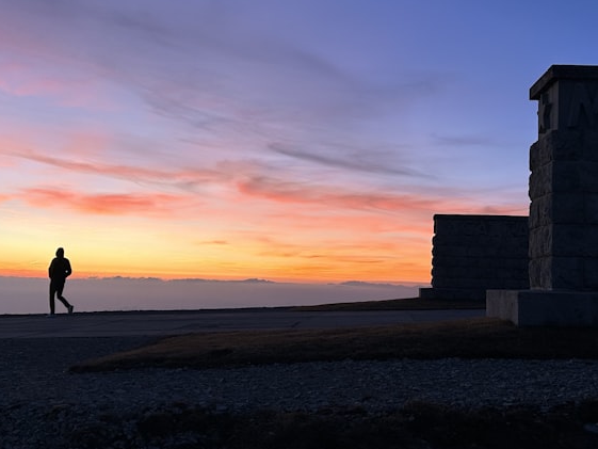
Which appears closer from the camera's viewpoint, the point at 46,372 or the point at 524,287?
the point at 46,372

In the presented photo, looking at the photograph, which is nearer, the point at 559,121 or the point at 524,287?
the point at 559,121

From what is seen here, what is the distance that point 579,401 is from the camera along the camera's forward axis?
9.75m

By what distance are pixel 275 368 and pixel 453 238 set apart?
62.7ft

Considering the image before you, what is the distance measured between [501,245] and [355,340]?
17.2 metres

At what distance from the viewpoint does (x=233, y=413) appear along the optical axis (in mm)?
9759

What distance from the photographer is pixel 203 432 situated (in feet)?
31.1

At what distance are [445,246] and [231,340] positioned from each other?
1668 cm

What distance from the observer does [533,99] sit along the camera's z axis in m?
17.0

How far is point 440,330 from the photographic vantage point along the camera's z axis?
1504cm

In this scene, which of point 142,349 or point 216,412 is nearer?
point 216,412

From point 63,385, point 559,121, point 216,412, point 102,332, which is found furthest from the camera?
point 102,332

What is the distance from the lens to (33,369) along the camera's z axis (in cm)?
1409

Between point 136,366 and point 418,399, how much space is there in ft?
17.3

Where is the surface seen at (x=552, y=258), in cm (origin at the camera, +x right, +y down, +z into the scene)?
(441, 59, 1510)

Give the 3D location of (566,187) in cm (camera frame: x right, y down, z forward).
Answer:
(465, -65, 1507)

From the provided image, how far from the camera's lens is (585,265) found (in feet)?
49.4

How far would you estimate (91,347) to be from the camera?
16.9 meters

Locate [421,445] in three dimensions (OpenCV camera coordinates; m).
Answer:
(1.26, 2.26, 9.01)

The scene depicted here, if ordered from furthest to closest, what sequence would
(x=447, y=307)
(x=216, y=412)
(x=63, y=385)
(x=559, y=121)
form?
1. (x=447, y=307)
2. (x=559, y=121)
3. (x=63, y=385)
4. (x=216, y=412)

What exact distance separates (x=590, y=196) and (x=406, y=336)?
4.03 meters

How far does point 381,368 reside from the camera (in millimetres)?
12376

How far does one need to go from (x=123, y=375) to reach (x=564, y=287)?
7.61 metres
